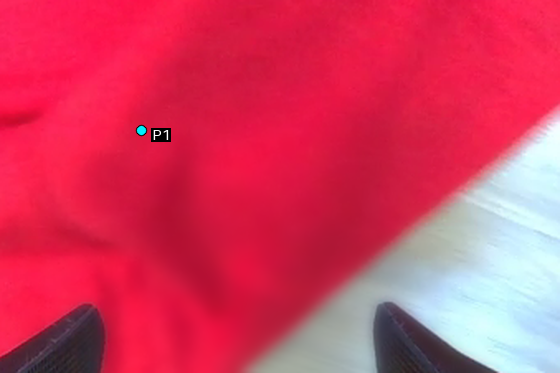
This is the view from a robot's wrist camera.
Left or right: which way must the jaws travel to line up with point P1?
left
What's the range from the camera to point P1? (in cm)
19 cm
